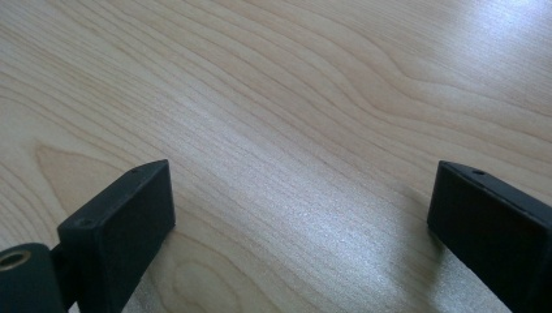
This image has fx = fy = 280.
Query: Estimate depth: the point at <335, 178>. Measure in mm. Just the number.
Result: 105
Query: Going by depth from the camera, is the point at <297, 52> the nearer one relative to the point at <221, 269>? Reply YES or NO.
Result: NO
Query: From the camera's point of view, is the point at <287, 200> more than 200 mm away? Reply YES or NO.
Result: NO
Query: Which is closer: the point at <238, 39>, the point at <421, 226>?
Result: point at <421, 226>
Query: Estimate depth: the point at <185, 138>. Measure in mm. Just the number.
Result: 113
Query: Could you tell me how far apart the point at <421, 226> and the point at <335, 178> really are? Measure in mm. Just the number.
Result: 33
